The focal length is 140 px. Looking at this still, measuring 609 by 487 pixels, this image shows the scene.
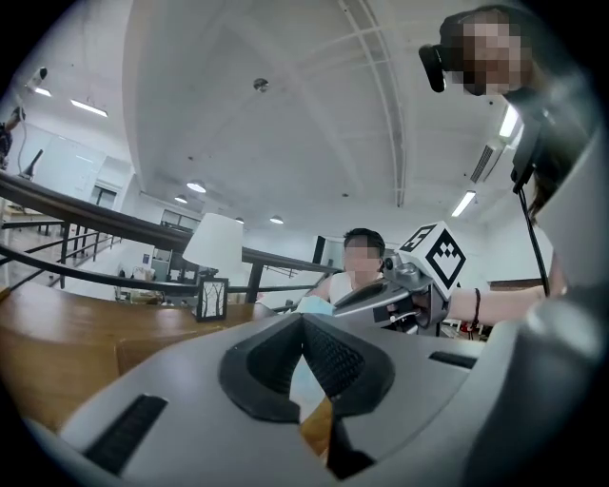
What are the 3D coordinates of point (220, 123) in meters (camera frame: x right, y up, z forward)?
(-1.587, 2.319, 2.062)

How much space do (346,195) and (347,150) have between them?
1.55 m

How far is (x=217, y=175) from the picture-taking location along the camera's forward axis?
12.557 feet

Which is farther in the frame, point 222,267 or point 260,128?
point 260,128

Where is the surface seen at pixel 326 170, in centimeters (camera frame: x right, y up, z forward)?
(56.1, 167.9, 309.8)

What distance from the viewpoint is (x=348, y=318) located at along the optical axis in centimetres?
15.5

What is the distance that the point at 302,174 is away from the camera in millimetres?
3417

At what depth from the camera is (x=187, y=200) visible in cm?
468.9

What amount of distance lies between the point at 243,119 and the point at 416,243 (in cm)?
314.9

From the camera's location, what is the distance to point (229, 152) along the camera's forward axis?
113.66 inches

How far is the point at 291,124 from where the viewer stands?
6.753ft

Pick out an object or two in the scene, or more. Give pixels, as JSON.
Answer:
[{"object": "pack", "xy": [315, 305]}]

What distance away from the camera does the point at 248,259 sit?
27.02 inches

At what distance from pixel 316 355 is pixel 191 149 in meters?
4.57

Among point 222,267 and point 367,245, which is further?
point 367,245

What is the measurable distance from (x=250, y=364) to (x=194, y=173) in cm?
552.8

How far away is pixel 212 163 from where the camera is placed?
3253 mm

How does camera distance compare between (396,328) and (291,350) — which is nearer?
(291,350)
